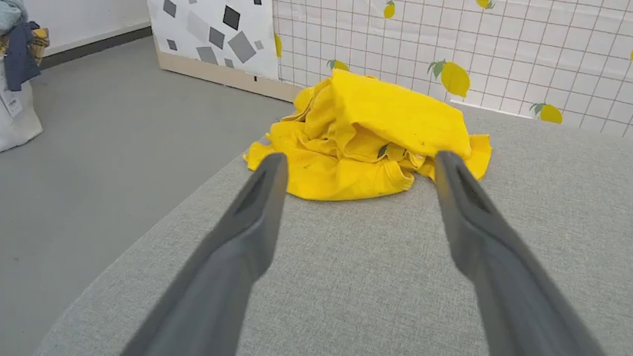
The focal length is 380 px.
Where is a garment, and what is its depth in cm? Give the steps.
Pixel: (367, 140)
Opposite edges: (357, 199), (384, 82)
Size in pixels = √((384 - 357)² + (199 - 82)²) = 120 px
True size ≈ 11.9 cm
Depth = focal length × true size / size in pixels = 380 × 11.9 / 120 = 37.7 cm
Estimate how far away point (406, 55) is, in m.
1.04
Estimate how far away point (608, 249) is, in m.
0.29
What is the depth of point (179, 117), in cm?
119.7
